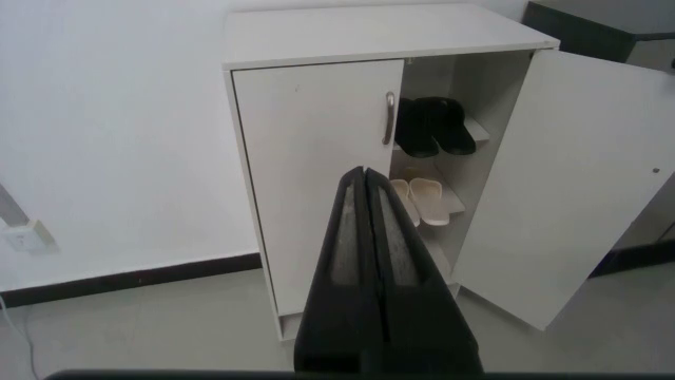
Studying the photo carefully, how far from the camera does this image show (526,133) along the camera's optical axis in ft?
1.956

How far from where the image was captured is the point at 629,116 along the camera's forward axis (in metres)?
0.498

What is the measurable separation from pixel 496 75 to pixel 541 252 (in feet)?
1.185

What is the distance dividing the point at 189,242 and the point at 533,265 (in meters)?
0.843

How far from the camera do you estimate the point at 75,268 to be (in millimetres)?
918

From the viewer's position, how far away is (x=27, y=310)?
3.113 feet

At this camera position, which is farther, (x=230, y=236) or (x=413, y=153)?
(x=230, y=236)

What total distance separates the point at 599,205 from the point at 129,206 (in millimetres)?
979

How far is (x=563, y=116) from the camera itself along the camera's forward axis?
0.549 m

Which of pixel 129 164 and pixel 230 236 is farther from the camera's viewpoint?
pixel 230 236

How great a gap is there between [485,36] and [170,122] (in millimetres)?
617

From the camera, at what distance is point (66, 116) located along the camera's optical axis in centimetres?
67.8

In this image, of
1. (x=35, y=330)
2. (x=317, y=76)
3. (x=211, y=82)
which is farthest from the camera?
(x=35, y=330)

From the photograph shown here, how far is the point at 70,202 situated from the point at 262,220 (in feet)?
1.734

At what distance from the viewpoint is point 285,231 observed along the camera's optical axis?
0.624m

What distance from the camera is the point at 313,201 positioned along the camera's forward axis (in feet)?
1.949

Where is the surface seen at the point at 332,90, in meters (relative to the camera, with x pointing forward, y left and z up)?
(0.474, 0.005, 0.143)

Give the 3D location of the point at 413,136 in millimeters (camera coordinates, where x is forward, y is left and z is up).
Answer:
(655, -147, 110)

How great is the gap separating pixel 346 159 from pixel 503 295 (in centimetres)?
54.1

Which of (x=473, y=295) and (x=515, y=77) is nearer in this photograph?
(x=515, y=77)

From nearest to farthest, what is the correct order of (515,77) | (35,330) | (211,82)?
(515,77) → (211,82) → (35,330)

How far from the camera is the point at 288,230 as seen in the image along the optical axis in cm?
62.5

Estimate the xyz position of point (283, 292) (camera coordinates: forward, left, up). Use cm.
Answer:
(74.6, 11.4, -21.1)
